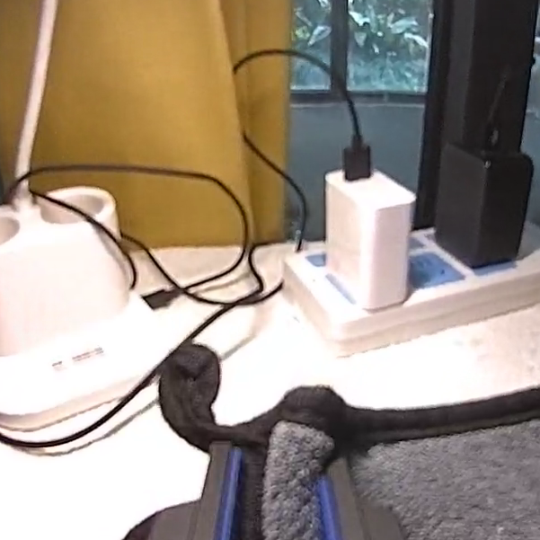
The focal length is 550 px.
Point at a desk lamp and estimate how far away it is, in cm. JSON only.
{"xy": [55, 327], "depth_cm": 25.9}
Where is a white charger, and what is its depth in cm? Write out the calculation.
Pixel: (369, 214)
Edge pixels: (367, 310), (370, 174)
Size in pixels = √((370 − 367)² + (310 − 174)²) = 136 px
Real size ≈ 6.6 cm
Depth = focal length × real size / size in pixels = 550 × 6.6 / 136 = 26.7 cm
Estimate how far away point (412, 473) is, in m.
0.136
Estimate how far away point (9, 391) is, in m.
0.239
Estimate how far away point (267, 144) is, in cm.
30.1
